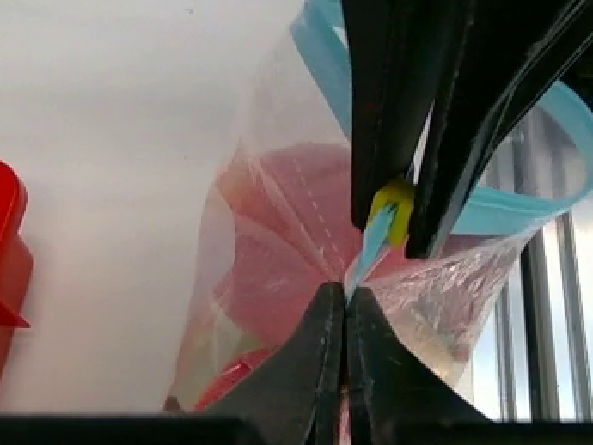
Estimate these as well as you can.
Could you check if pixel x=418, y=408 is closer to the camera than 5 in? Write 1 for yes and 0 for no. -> 1
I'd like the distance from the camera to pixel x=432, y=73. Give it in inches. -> 5.1 in
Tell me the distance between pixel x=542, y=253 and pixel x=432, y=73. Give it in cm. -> 28.6 cm
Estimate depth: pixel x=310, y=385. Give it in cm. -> 9.0 cm
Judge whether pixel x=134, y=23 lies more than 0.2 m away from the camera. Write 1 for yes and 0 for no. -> 1
